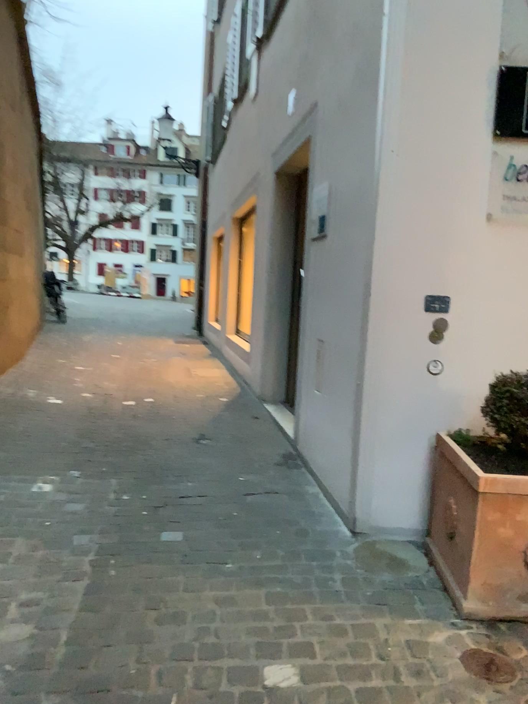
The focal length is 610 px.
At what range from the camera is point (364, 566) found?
260 centimetres

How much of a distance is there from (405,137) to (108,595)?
2.28 m

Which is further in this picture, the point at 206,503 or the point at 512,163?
the point at 206,503

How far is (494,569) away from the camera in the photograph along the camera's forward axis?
2252 mm

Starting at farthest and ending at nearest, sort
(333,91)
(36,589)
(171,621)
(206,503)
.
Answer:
(333,91), (206,503), (36,589), (171,621)

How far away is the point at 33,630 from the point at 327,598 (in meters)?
1.06

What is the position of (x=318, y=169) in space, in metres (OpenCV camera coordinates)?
(0.35, -1.17, 3.88)

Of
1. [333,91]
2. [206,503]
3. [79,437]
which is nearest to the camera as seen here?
[206,503]

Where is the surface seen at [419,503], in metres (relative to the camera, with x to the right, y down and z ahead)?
(0.73, 0.71, 2.86)

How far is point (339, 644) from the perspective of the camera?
6.74 feet

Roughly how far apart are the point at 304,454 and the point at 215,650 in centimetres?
202

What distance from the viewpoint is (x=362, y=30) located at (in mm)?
3066

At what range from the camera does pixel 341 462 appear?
114 inches

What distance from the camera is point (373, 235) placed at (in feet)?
8.89

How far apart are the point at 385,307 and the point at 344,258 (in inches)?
16.1

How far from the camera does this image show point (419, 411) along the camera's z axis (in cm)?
283

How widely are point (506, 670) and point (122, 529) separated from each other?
1.72 metres

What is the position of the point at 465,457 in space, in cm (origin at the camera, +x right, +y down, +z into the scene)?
(78, 41, 238)

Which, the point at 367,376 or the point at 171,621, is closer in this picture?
the point at 171,621

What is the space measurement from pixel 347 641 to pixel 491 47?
8.16 ft

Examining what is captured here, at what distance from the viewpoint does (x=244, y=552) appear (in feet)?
8.83

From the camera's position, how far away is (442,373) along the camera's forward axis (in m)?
2.81

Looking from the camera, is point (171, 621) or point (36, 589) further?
point (36, 589)
